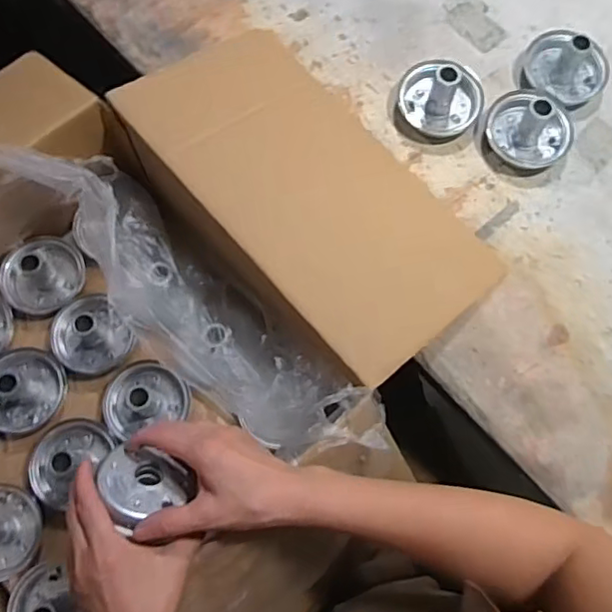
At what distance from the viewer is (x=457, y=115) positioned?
651 millimetres

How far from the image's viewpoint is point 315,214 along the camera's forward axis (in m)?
0.615

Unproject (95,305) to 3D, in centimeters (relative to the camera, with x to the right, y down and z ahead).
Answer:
(-24.5, -0.1, 67.3)

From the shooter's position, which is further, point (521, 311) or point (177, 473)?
point (521, 311)

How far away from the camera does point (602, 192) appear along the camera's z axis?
638 mm

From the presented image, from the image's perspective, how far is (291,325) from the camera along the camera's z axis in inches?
22.32

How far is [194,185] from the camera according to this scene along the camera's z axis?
1.898ft

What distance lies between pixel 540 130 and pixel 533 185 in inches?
2.39

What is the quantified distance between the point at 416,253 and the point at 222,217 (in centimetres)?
20.5

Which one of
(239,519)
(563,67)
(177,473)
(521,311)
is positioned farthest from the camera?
(563,67)

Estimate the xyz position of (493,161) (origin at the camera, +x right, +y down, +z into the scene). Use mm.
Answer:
(210, -162, 641)

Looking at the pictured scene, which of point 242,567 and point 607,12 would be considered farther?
point 607,12

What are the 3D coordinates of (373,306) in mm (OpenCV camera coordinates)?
(68, 1, 571)

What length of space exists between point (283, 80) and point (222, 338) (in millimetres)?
304

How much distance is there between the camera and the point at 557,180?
2.103 ft

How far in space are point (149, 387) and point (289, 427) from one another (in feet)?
0.640

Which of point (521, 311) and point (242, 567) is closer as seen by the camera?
point (242, 567)

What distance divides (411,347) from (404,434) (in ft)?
0.578

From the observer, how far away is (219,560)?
48.4 cm

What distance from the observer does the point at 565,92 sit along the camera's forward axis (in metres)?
0.671

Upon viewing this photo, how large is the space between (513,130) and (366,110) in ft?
0.544

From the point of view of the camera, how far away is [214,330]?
61.5 cm

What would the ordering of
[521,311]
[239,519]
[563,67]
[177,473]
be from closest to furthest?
[239,519] → [177,473] → [521,311] → [563,67]
